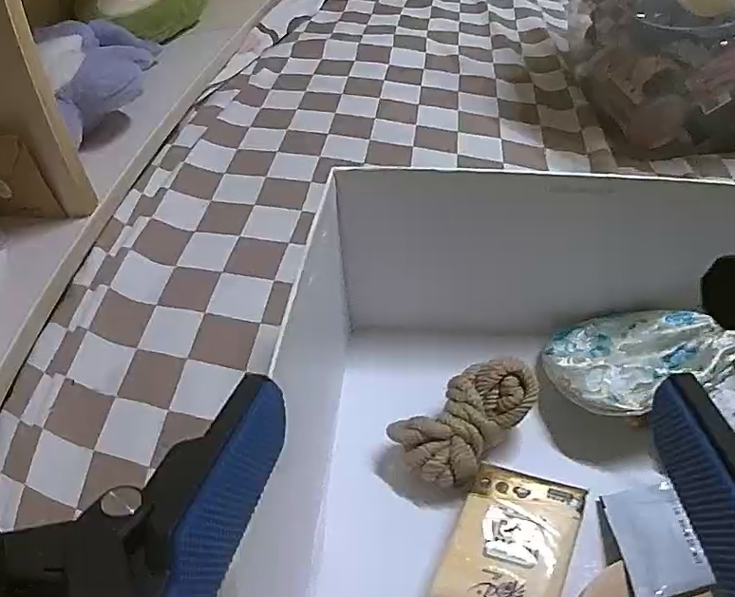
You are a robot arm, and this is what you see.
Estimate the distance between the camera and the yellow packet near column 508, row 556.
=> About 0.228 meters.
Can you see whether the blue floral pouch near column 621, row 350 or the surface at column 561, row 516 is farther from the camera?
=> The blue floral pouch near column 621, row 350.
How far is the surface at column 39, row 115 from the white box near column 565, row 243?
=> About 0.362 meters.
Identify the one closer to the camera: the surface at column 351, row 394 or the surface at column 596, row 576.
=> The surface at column 596, row 576.
